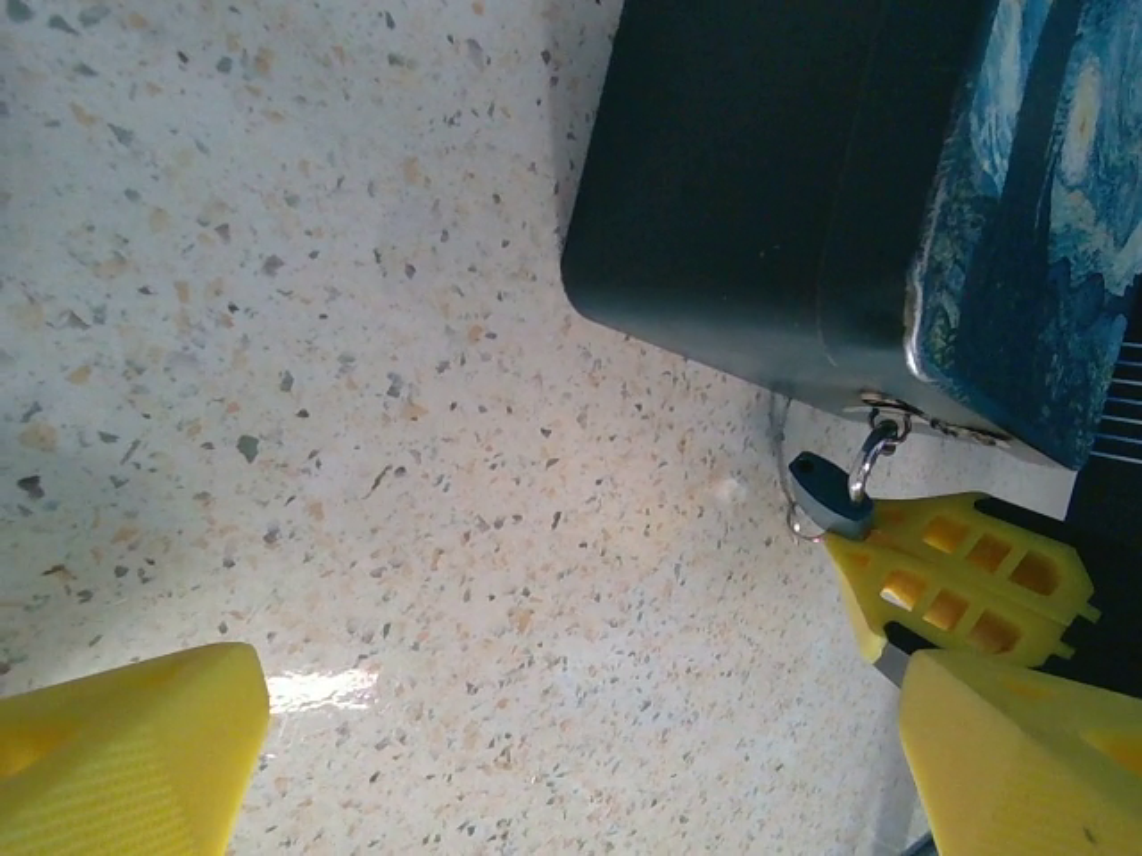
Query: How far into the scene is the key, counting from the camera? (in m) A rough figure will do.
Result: Roughly 0.19 metres.
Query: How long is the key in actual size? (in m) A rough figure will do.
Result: Roughly 0.03 metres.
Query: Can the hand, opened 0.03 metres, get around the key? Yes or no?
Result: Yes.
